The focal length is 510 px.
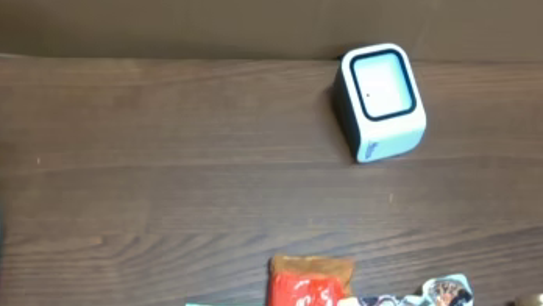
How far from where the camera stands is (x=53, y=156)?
61.1 centimetres

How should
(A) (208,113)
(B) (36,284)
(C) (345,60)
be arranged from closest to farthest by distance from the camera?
(B) (36,284) → (C) (345,60) → (A) (208,113)

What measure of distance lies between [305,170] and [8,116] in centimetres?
37.9

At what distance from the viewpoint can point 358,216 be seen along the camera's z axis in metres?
0.617

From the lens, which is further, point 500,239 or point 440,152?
point 440,152

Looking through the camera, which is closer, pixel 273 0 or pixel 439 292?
pixel 439 292

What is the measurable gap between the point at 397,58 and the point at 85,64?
0.410 m

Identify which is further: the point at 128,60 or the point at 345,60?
the point at 128,60

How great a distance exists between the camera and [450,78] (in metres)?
0.735

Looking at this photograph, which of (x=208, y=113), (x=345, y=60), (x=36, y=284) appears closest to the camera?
(x=36, y=284)

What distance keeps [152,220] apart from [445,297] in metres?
0.339

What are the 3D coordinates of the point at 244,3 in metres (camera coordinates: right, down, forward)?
(-0.034, -0.187, 0.634)

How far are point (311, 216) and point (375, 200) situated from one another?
8.4 cm

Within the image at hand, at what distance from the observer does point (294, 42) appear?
2.296 ft

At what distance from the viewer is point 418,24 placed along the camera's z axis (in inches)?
26.89

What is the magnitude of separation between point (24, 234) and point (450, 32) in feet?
1.968

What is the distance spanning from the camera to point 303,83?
702mm

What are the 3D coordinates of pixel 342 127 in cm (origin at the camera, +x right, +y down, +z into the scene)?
(9.4, -3.4, 67.4)

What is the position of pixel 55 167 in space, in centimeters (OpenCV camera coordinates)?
(-26.0, 1.8, 60.5)

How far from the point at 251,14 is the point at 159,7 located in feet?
0.381

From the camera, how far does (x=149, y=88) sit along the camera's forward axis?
0.673m

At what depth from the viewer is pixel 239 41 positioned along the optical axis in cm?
69.4

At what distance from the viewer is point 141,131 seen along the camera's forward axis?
63.9 centimetres
